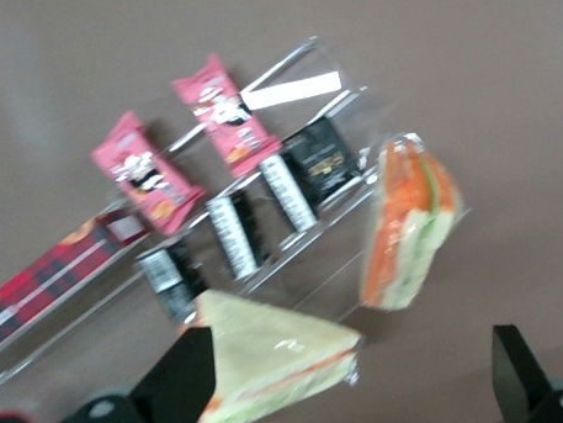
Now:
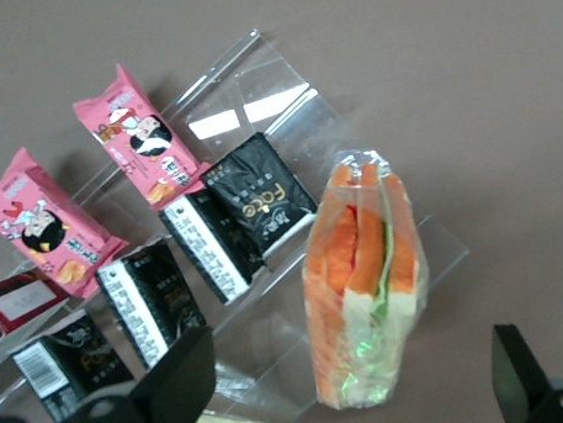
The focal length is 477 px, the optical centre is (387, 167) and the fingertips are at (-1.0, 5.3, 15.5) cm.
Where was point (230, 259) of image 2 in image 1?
[304, 202]
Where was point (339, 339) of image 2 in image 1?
[393, 249]
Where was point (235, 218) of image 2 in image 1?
[302, 176]
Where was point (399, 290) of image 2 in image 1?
[444, 213]
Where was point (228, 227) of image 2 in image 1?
[299, 181]
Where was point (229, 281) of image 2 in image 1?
[301, 218]
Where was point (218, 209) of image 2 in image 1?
[293, 167]
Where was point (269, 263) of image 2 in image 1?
[326, 209]
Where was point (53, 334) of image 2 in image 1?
[167, 248]
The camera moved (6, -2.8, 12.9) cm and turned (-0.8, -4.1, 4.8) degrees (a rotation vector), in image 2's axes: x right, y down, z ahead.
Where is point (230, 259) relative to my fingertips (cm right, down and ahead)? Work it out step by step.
Same point in image 1: (304, 202)
Lens distortion: small
With the camera's turn undone = (304, 202) rotated by (0.8, 4.1, -4.8) degrees = (342, 200)
Shift in x = 342 - 230 = 112 px
Pixels from centre = 342 - 387 = -45 px
Depth = (focal length * move right - pixels from centre * move ahead) / shift = (477 * 6 - (-45) * 12.9) / 112 = (2862 - (-580.5)) / 112 = 3442.5 / 112 = 30.7 cm
Right of the camera = (x - centre x) * depth / focal length = (230 - 387) * 30.7 / 477 = -10.1 cm
Down from the camera = (y - centre y) * depth / focal length = (259 - 167) * 30.7 / 477 = 5.9 cm
Offset = (right, down, depth) - fingertips = (-10.1, 5.9, 30.7) - (-1.0, 5.3, 15.5) = (-9.1, 0.6, 15.2) cm
Between the fingers? no
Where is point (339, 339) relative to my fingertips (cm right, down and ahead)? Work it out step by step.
Same point in image 1: (393, 249)
Lens distortion: small
With the camera's turn undone = (393, 249) rotated by (0.8, 4.1, -4.8) degrees = (434, 240)
Shift in y = 240 - 339 = -99 px
Pixels from centre = 240 - 167 = 73 px
Depth = (focal length * move down - pixels from centre * move ahead) / shift = (477 * (-2.8) - 73 * 12.9) / (-99) = (-1335.6 - 941.7) / (-99) = -2277.3 / (-99) = 23.0 cm
Right of the camera = (x - centre x) * depth / focal length = (339 - 387) * 23.0 / 477 = -2.3 cm
Down from the camera = (y - centre y) * depth / focal length = (339 - 167) * 23.0 / 477 = 8.3 cm
Offset = (right, down, depth) - fingertips = (-2.3, 8.3, 23.0) - (-1.0, 5.3, 15.5) = (-1.3, 3.0, 7.5) cm
Between the fingers? no
